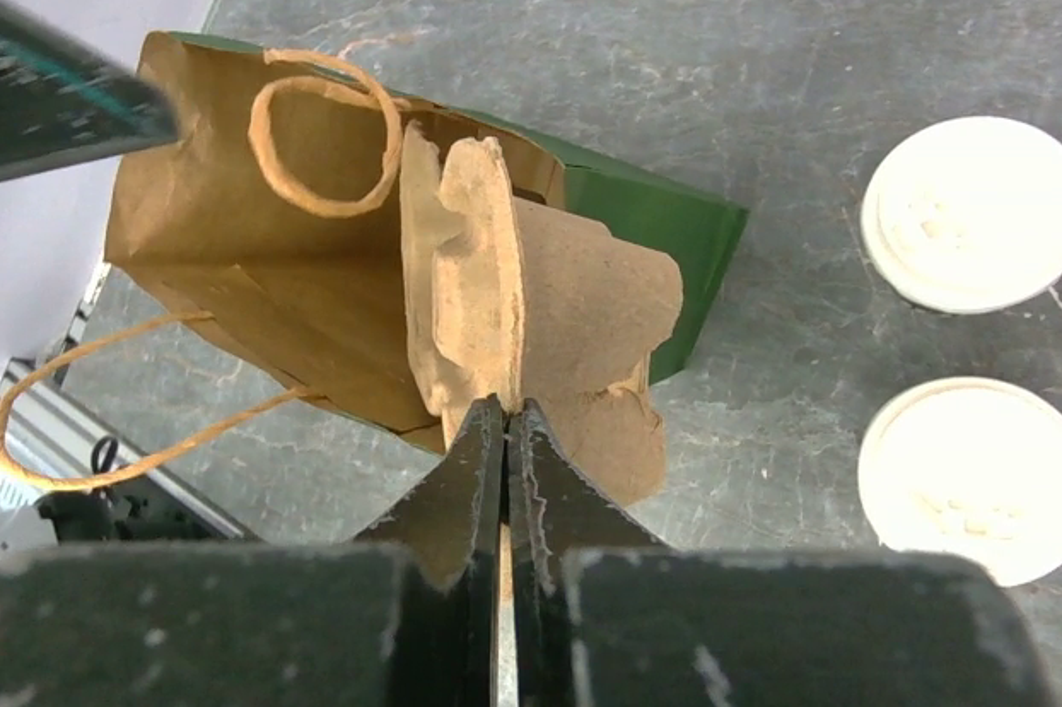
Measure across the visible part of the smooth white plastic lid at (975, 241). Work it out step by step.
Actual size ≈ 9.0 cm
Endpoints: (975, 116), (975, 311)
Size in pixels = 311 − 116 = 195 px
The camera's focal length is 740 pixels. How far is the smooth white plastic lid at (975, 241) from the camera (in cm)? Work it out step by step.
Depth = focal length × actual size / size in pixels = 740 × 9.0 / 195 = 34.2 cm
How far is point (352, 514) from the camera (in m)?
0.572
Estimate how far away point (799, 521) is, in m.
0.443
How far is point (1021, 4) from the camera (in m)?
0.435
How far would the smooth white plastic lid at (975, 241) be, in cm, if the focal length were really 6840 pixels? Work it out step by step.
Depth = focal length × actual size / size in pixels = 6840 × 9.0 / 195 = 315.7 cm
